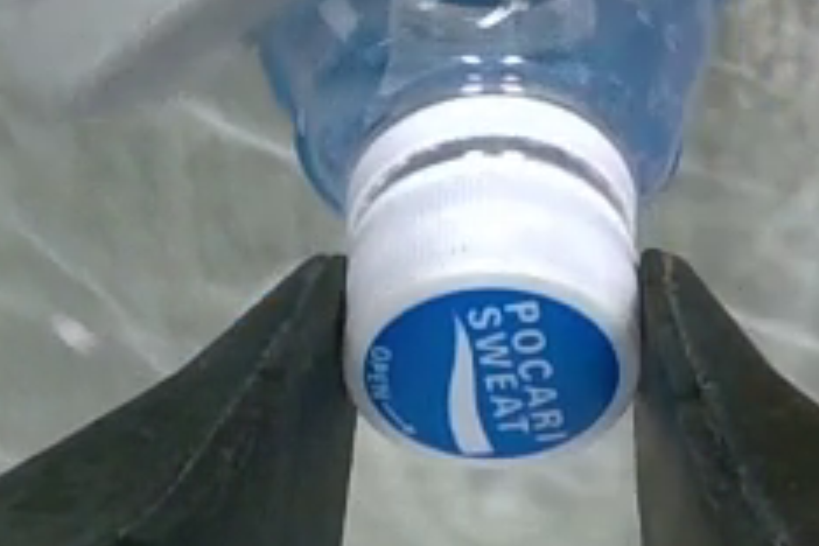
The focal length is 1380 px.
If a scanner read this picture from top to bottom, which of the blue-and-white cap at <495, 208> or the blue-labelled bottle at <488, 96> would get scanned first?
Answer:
the blue-labelled bottle
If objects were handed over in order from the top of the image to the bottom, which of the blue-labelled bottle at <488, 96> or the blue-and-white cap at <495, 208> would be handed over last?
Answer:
the blue-and-white cap
